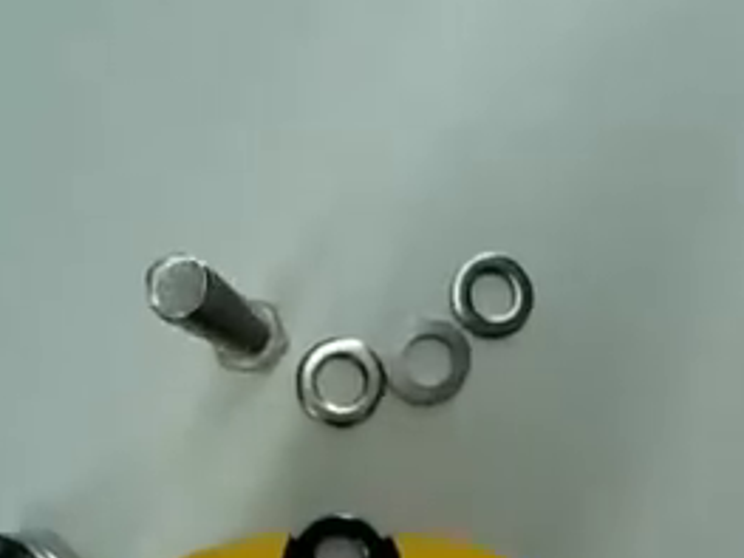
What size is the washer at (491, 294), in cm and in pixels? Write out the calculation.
Real size ~ 2.0 cm
Edge pixels: (463, 266), (523, 327)
Apparent size = sqrt((523 - 463)**2 + (327 - 266)**2) = 86 px
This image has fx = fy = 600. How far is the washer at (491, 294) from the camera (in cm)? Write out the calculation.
Distance from the camera = focal length * real size / apparent size = 600 * 2.0 / 86 = 14.0 cm
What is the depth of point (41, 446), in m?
0.13
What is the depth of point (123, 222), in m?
0.14
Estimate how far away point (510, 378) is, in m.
0.13
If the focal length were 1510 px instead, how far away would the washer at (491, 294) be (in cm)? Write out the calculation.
Distance from the camera = focal length * real size / apparent size = 1510 * 2.0 / 86 = 35.1 cm
